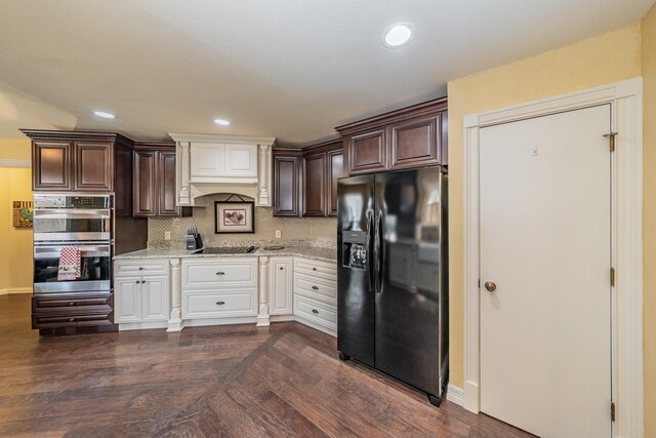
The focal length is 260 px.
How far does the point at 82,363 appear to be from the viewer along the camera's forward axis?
240 cm

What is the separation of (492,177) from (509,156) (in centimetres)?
16

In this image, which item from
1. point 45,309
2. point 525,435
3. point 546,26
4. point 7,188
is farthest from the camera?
point 7,188

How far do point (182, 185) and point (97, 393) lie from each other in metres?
2.22

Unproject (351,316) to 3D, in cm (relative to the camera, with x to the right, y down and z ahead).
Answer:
(21, 90, 238)

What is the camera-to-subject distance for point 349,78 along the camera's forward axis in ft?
6.19

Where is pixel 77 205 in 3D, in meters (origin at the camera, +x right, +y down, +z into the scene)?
(-2.84, -0.15, 2.92)

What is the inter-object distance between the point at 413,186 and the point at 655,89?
1.23 meters

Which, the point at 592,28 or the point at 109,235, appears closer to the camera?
the point at 592,28

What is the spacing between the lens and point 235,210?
3910 mm

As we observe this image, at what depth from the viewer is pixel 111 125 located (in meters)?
2.91

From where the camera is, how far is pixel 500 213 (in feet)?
5.67

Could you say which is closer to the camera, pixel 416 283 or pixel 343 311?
pixel 416 283

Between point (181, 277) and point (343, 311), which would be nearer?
point (343, 311)

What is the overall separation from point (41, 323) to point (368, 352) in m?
3.61

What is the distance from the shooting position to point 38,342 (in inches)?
110

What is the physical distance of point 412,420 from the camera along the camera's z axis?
1.76 m

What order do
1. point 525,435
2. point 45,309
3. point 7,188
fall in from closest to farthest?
point 525,435 → point 45,309 → point 7,188

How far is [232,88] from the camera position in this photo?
6.73ft

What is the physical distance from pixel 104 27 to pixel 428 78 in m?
2.00

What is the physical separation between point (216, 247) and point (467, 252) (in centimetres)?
331

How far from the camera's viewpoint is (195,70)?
1777 millimetres

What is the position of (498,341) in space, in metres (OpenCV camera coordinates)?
(1.16, 0.83, 1.75)
